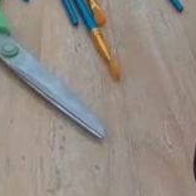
Of point <0, 135> and point <34, 54>, the one nearer the lens is point <0, 135>.
The direct distance between point <53, 50> and point <190, 79> works out to 0.083 m.
Measured from the camera, the closer of point <53, 50> and point <147, 192> is point <147, 192>.
